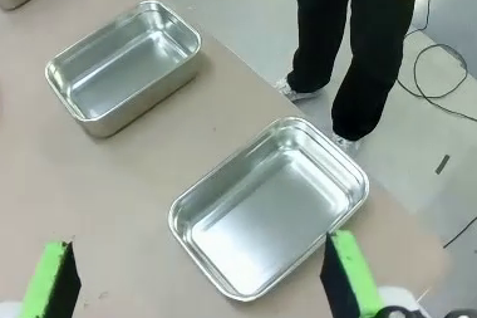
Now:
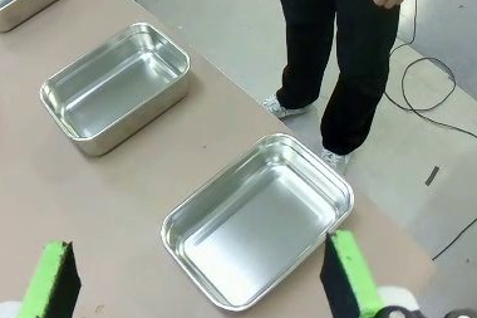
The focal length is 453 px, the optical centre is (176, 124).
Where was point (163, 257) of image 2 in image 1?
[170, 243]
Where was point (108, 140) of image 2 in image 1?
[115, 120]
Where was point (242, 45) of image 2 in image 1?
[253, 27]
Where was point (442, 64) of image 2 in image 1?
[454, 52]
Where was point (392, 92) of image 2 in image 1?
[404, 78]
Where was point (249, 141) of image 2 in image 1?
[261, 124]
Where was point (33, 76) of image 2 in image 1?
[38, 54]
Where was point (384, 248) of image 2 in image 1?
[398, 238]
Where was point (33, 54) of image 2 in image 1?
[39, 32]
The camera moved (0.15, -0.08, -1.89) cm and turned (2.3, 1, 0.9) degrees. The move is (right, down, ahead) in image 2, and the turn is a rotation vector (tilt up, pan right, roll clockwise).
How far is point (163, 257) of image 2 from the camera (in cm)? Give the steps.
In image 1: (170, 243)
Lens distortion: small
Corrected for the turn = (170, 243) rotated by (-2.3, -1, -0.9) degrees = (164, 263)
Parallax in y = 263 - 257 = 6 px, too small to triangulate
Depth ~ 49.2 cm
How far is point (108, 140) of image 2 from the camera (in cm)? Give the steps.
In image 1: (115, 120)
Lens distortion: small
Corrected for the turn = (115, 120) rotated by (-2.3, -1, -0.9) degrees = (107, 139)
Parallax in x = 107 - 108 = -1 px, too small to triangulate
Depth ~ 55.7 cm
